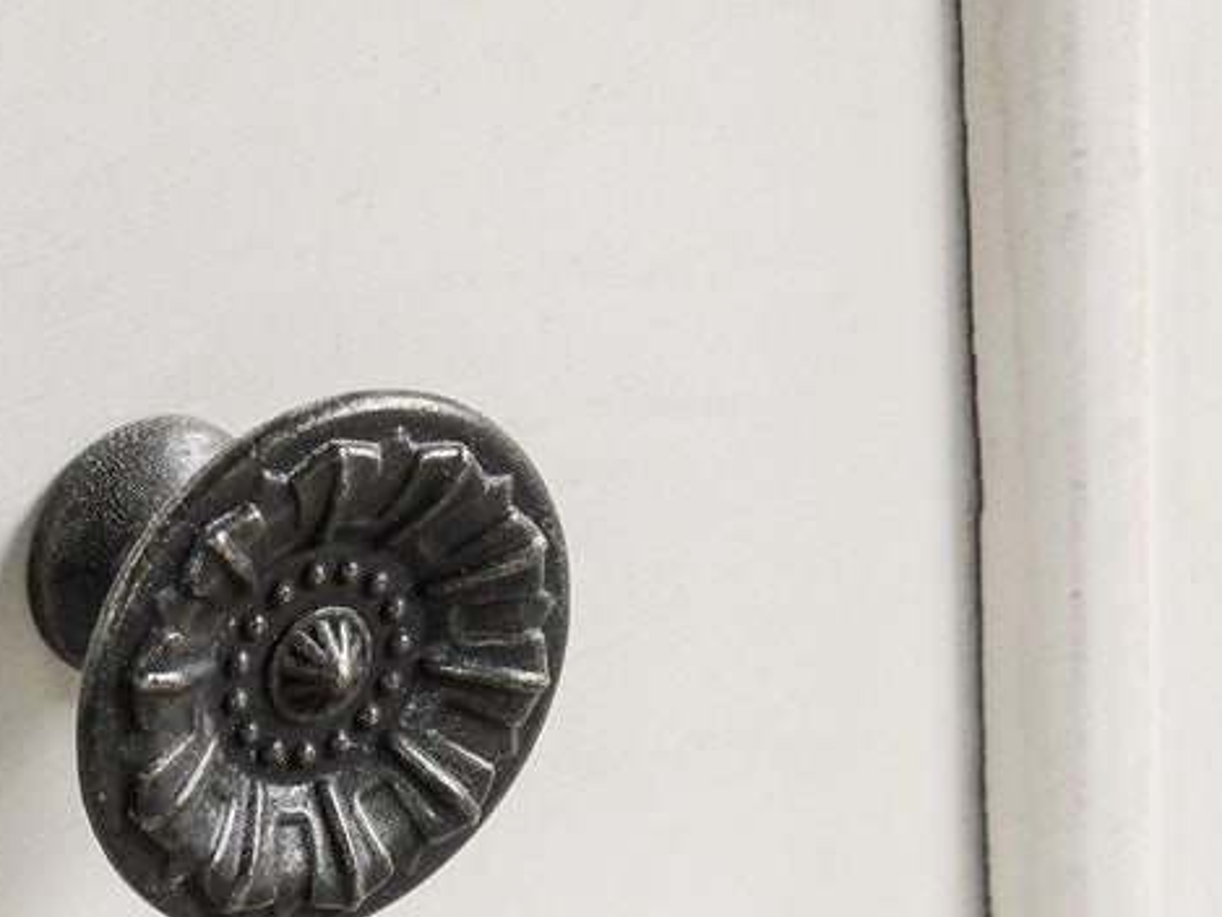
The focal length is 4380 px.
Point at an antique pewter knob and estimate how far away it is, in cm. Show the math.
Location: (298, 649)
Edge pixels: (142, 894), (454, 405)
Size in the image = sqrt((454 - 142)**2 + (894 - 405)**2) = 580 px
True size ~ 3.4 cm
Depth = focal length * true size / size in the image = 4380 * 3.4 / 580 = 25.7 cm
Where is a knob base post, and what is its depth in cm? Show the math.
Location: (108, 519)
Edge pixels: (35, 623), (178, 415)
Size in the image = sqrt((178 - 35)**2 + (623 - 415)**2) = 252 px
True size ~ 1.6 cm
Depth = focal length * true size / size in the image = 4380 * 1.6 / 252 = 27.8 cm
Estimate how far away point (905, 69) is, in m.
0.30
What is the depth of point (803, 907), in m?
0.32
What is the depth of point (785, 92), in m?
0.29
